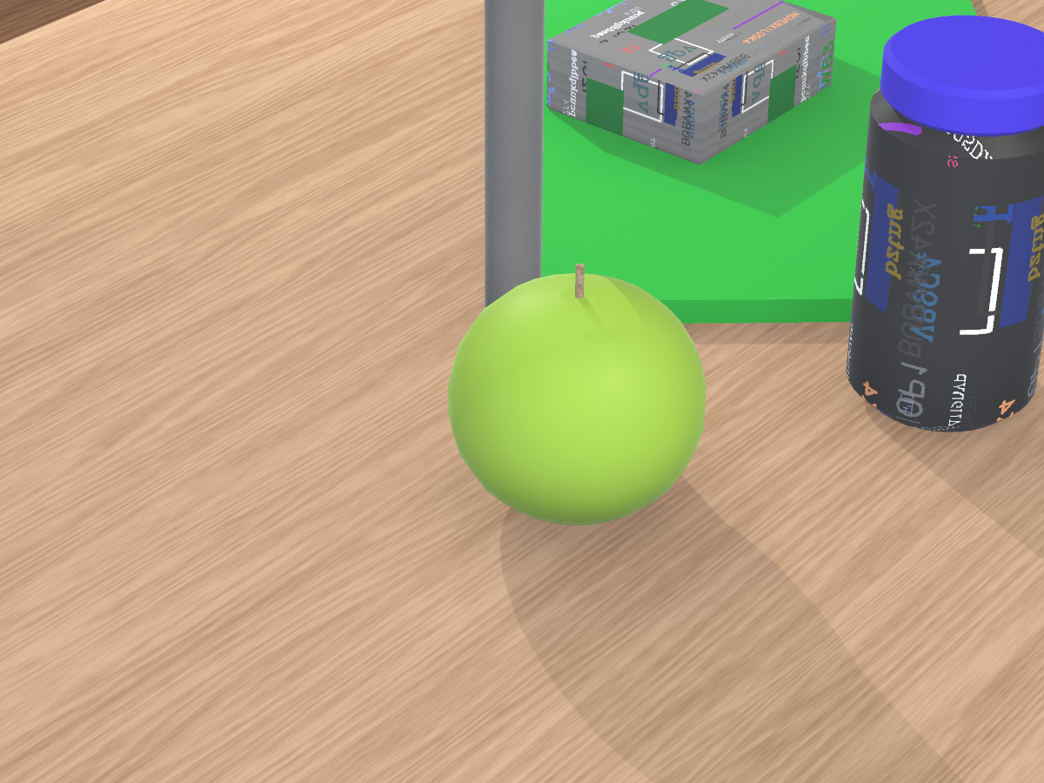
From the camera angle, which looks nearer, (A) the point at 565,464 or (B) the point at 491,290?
(A) the point at 565,464

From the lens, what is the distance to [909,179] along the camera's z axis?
2.439ft

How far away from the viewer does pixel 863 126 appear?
94.8 cm

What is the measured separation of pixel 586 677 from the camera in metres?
0.688

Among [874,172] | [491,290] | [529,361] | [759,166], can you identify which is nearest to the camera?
[529,361]

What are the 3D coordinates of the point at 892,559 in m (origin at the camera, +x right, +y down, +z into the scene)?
(0.109, 0.049, 0.734)

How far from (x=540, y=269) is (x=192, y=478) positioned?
0.141 meters

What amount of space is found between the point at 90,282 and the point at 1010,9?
42.5cm

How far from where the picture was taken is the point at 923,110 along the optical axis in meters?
0.732

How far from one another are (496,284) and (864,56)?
247 mm

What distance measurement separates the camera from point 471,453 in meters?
0.725

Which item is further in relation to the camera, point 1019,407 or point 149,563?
point 1019,407

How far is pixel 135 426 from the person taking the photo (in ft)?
2.591

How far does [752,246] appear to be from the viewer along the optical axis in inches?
34.26

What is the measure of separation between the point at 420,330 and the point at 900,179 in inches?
7.06

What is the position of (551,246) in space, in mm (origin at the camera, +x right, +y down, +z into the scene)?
(10, -50, 869)

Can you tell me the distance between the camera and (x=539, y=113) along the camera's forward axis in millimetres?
795

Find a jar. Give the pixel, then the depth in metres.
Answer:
(952, 226), 0.744 metres
